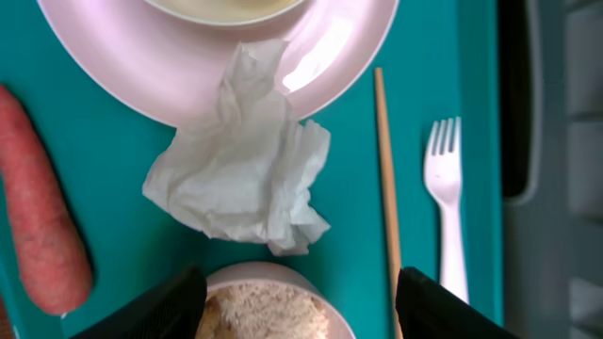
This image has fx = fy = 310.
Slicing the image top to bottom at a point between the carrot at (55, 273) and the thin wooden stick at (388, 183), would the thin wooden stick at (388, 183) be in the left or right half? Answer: Right
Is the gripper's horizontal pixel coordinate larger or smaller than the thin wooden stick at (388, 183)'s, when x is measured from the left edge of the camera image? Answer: Smaller
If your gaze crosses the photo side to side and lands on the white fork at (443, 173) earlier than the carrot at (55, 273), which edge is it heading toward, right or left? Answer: Left
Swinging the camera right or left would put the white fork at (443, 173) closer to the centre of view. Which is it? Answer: Right
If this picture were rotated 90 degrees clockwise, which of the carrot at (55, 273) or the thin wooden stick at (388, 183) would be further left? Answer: The carrot
